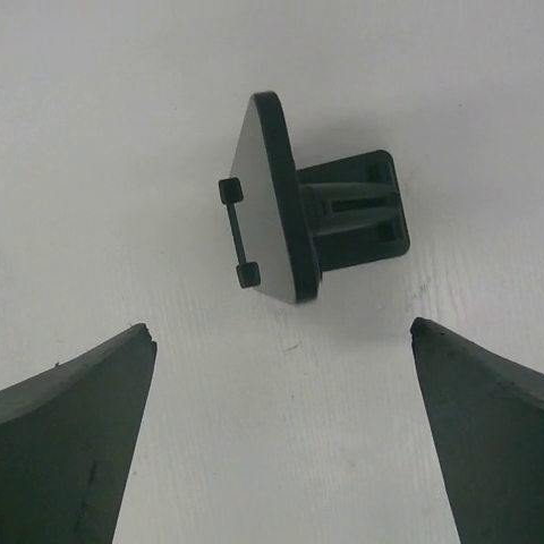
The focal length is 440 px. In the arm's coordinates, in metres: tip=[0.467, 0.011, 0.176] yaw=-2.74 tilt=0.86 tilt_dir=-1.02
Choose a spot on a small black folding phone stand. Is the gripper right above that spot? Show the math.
Small black folding phone stand: at (304, 223)
Where the gripper would land: (325, 296)
Offset right in the picture: about 0.009 m (measured in the arm's xy plane; from this camera angle, the point appears left of the landing spot)
Offset up in the picture: about 0.035 m
Picture right, in the arm's axes = (cos(yaw), sin(yaw)) = (cos(-2.74), sin(-2.74)) = (-0.920, -0.391)
Picture up, in the arm's axes = (-sin(yaw), cos(yaw)) = (0.391, -0.920)
Move = offset right * picture right + offset up * picture up = 0.009 * (-0.920, -0.391) + 0.035 * (0.391, -0.920) = (0.005, -0.036) m
Target = tip + move = (0.467, 0.011) + (0.005, -0.036) = (0.472, -0.025) m
Distance to move = sqrt(0.005^2 + (-0.036)^2) = 0.036 m
Lined up (within 0.02 m)? 0.036 >= 0.02, so no
